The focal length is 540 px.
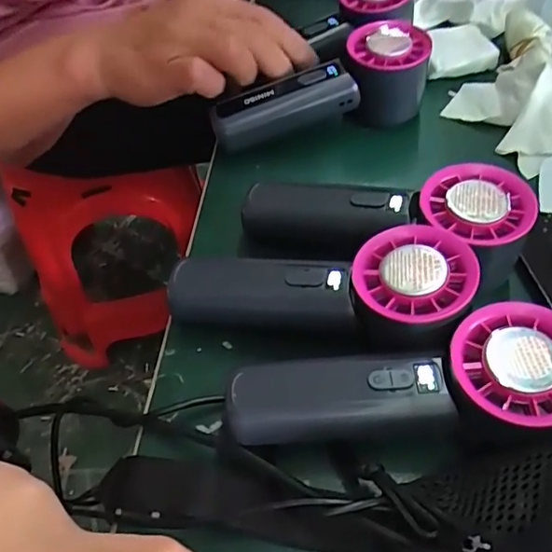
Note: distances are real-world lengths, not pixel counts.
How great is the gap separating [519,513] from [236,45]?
31.1 cm

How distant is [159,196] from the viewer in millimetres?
816

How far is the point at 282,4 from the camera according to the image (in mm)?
533

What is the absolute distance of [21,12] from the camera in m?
0.559

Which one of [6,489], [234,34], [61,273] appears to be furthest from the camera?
[61,273]

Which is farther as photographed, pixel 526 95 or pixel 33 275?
pixel 33 275

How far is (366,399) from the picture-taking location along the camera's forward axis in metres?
0.240

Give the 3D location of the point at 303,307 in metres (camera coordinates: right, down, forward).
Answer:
(0.014, 0.016, 0.275)

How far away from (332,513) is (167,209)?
69.5 centimetres

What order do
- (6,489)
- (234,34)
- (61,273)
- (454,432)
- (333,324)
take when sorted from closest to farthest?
(6,489)
(454,432)
(333,324)
(234,34)
(61,273)

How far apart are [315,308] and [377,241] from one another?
1.81 inches

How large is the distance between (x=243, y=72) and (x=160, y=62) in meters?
0.060

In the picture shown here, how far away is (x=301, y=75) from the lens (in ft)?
1.246

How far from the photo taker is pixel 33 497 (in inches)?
8.09

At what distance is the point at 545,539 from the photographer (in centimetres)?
18.6

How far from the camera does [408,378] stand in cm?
23.8

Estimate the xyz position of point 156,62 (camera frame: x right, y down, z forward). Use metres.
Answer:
(-0.083, -0.148, 0.374)

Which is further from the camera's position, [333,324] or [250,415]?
[333,324]

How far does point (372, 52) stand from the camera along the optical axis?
368 millimetres

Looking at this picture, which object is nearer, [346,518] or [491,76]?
[346,518]

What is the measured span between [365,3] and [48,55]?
24.7cm

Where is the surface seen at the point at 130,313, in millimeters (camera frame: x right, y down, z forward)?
(-268, 69, 995)

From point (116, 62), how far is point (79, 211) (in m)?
0.483
